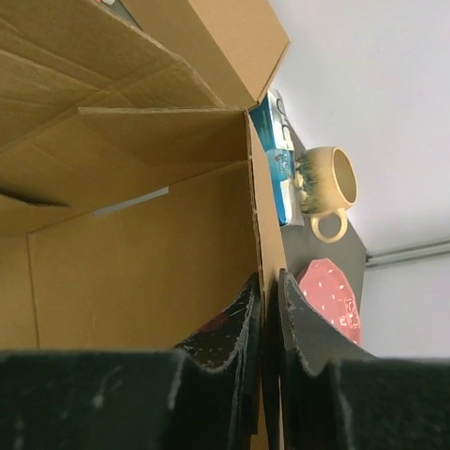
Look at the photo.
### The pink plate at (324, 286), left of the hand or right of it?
right

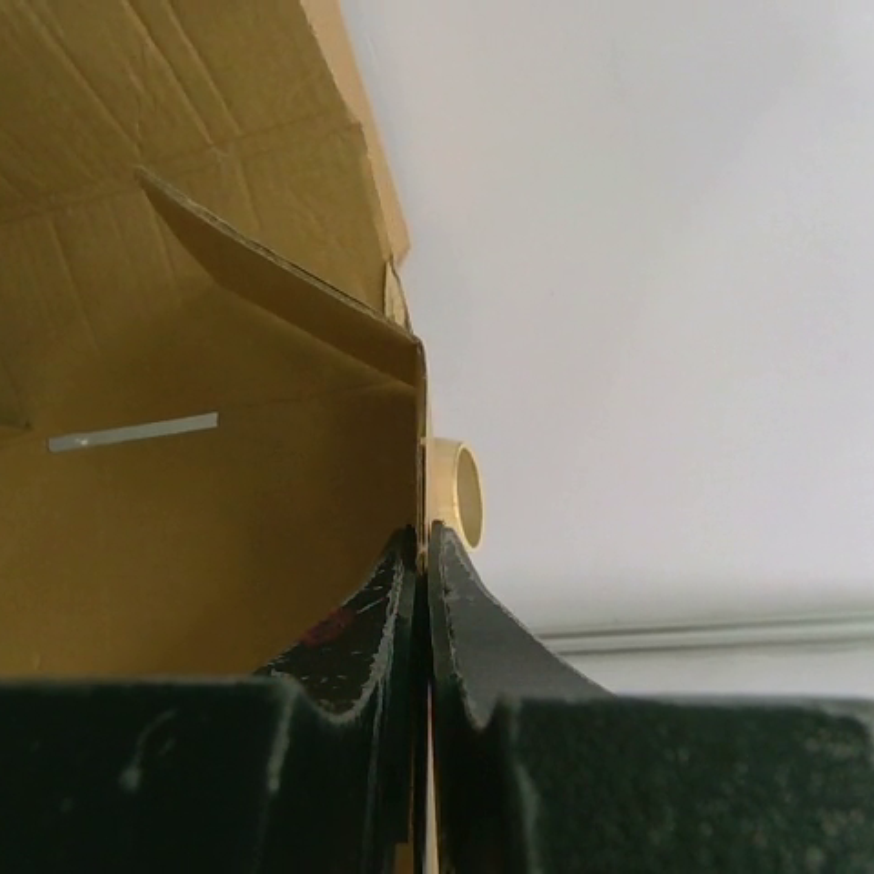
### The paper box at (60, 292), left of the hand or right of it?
left

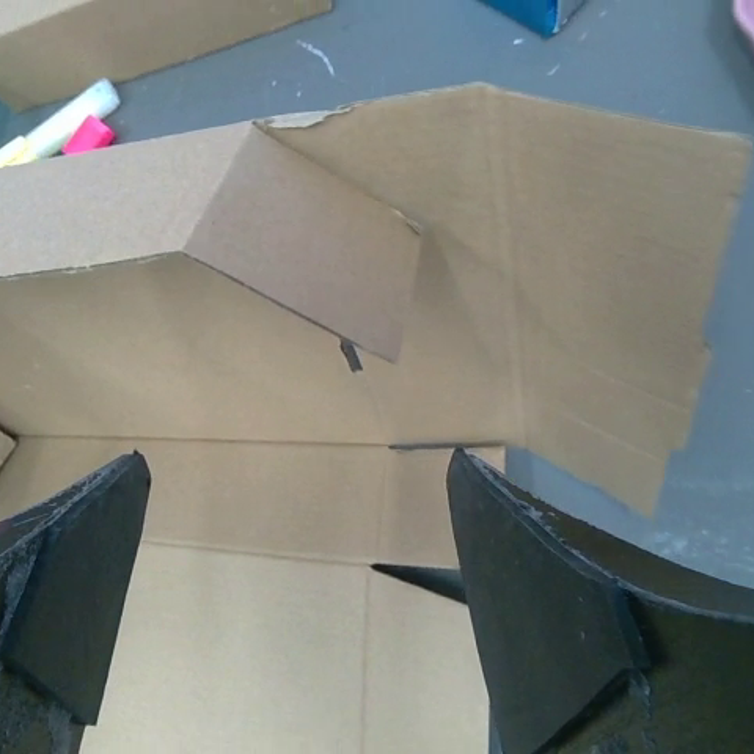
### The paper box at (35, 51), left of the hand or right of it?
left

